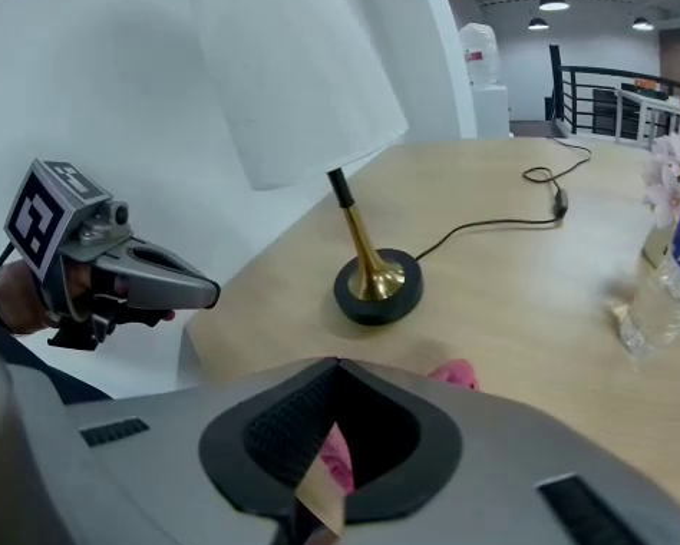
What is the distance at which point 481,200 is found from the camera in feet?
1.16

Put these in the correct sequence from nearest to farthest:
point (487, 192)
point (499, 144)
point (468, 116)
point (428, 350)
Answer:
point (428, 350), point (487, 192), point (499, 144), point (468, 116)

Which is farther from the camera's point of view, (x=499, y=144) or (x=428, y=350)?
(x=499, y=144)

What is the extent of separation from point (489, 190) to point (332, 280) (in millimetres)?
363

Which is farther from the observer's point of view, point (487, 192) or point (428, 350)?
point (487, 192)

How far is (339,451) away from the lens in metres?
0.17

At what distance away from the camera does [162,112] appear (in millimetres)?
314

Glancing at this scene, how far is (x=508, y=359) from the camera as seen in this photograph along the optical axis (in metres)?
0.17

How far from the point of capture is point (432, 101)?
2.703 feet

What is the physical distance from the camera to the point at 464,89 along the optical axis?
0.86m

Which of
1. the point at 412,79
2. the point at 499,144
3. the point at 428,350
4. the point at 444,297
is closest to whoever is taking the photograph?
the point at 428,350

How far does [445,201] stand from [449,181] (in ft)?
0.31

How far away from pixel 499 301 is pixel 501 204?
21.9 cm

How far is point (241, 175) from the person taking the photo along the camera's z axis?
494 millimetres

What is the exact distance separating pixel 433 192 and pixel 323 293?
321 mm

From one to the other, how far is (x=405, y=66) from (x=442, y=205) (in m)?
0.94

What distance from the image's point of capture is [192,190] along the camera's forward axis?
1.385ft

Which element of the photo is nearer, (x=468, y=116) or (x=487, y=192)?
(x=487, y=192)

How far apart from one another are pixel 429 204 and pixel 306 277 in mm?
281

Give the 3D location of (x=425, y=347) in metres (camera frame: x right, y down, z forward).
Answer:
(0.091, 0.082, 0.220)

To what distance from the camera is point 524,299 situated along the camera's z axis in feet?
0.68

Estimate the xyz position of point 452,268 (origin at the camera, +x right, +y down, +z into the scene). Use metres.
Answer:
(0.155, -0.003, 0.278)

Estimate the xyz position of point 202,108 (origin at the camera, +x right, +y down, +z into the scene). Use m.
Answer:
(-0.323, -0.374, 0.369)
